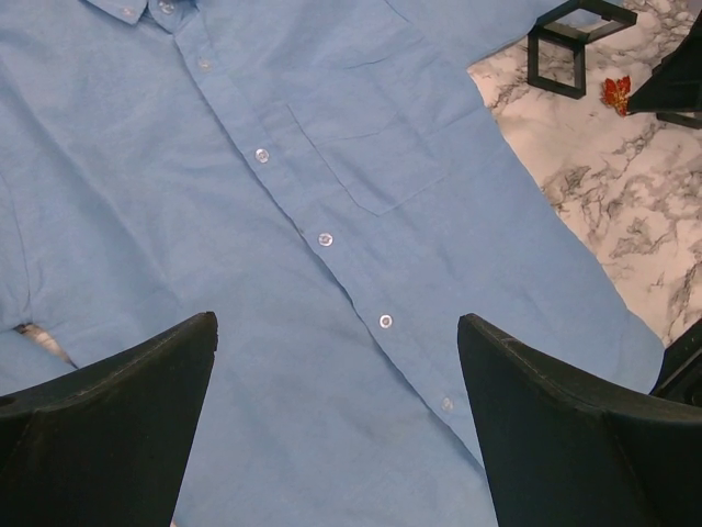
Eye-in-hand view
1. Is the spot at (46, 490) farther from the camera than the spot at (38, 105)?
no
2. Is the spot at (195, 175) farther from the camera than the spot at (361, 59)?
no
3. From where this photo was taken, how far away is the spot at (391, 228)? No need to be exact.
38 cm
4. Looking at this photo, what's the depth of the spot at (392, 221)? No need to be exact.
38 cm
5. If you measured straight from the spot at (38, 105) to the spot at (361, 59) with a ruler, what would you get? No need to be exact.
27 cm
